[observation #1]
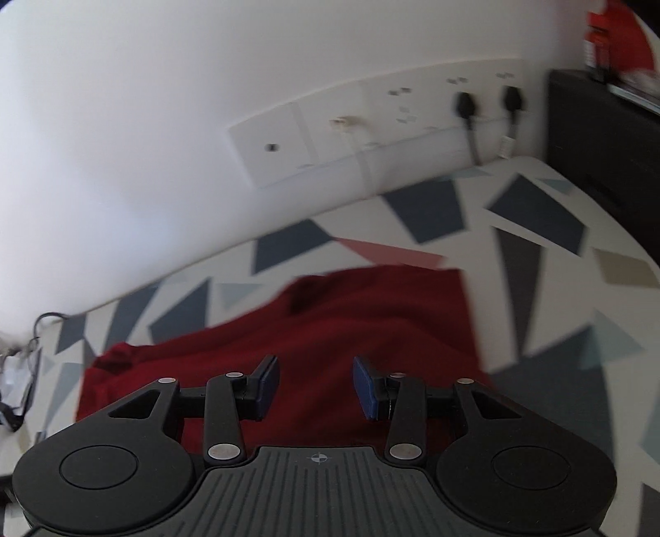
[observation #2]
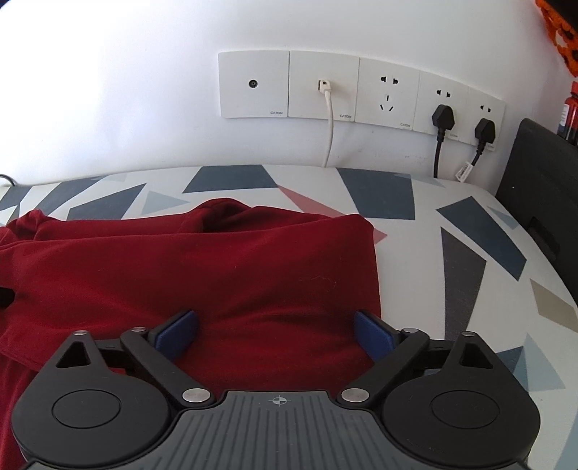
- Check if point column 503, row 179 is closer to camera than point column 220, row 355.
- No
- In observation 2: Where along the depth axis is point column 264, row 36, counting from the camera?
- 9.7 inches
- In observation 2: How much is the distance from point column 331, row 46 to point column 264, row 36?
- 3.1 inches
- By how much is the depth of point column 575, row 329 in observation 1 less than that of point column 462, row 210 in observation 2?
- 3.5 inches
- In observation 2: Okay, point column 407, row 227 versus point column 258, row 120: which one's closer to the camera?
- Point column 407, row 227
